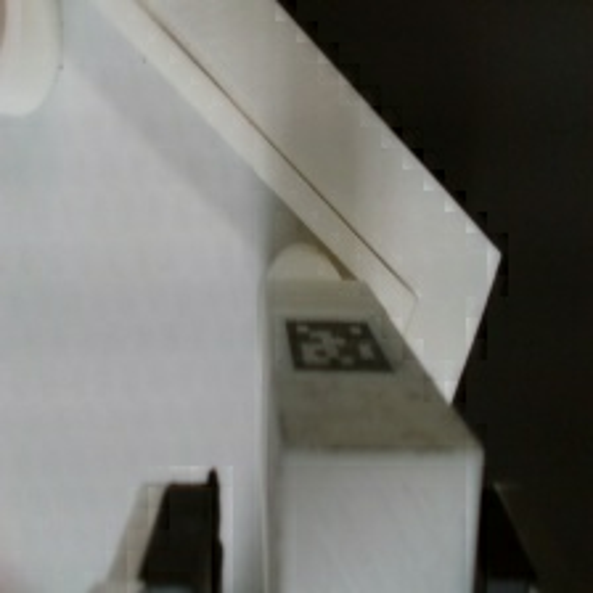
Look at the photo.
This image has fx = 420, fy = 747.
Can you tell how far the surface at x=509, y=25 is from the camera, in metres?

0.157 metres

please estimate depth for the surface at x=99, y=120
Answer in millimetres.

151 millimetres

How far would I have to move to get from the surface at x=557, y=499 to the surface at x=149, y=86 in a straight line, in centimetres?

18.8 centimetres

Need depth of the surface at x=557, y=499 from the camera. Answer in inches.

7.0 inches

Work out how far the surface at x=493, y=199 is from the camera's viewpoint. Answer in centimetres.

16.3 centimetres

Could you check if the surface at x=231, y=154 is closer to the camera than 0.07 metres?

No

